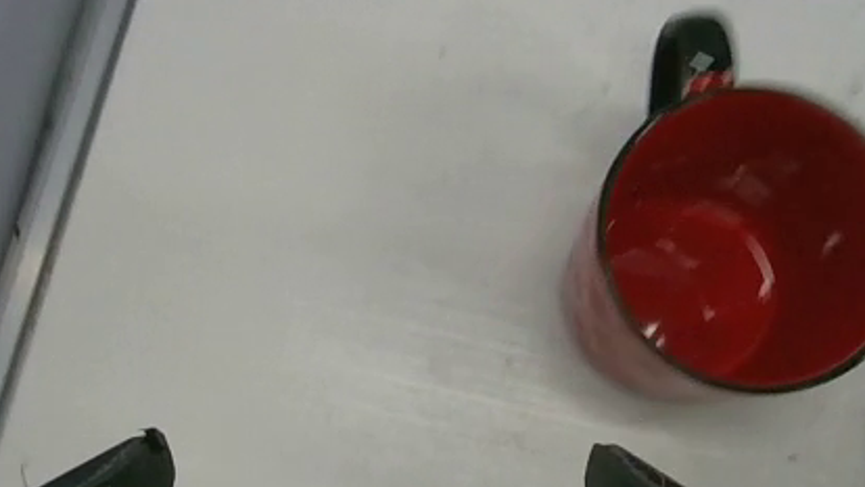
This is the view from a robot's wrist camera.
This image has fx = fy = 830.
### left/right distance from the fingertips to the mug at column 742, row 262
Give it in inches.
right 5.1 in

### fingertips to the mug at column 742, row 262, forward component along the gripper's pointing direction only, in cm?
around 14.3 cm

